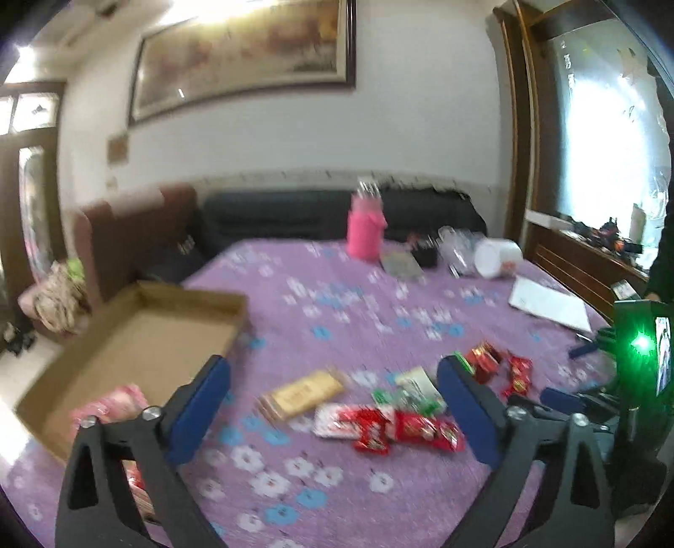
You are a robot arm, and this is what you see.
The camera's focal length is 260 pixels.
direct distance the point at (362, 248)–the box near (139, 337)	46.9 centimetres.
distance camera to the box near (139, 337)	27.0 centimetres.
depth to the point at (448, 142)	146.5 centimetres.
